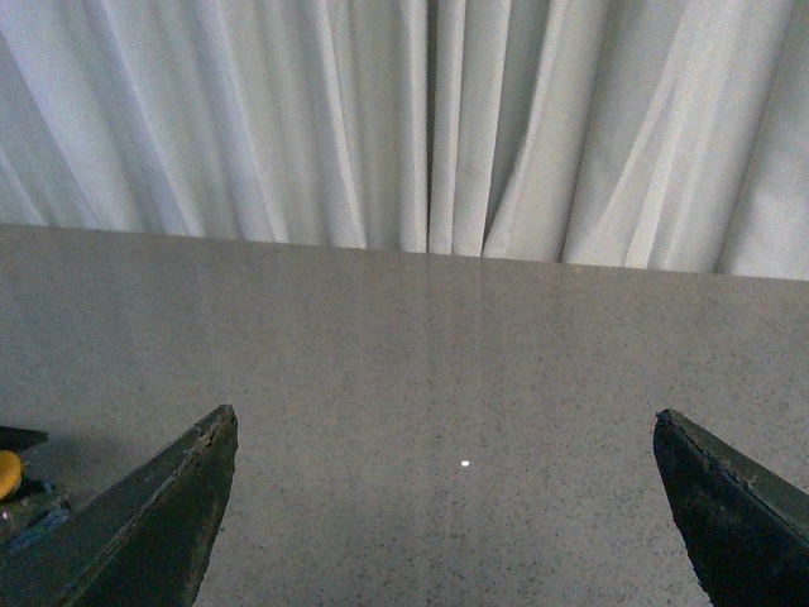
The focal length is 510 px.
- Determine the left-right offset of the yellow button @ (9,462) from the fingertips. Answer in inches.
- Looks like 10 inches left.
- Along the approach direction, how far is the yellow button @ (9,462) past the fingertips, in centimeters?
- The yellow button @ (9,462): 14 centimeters.
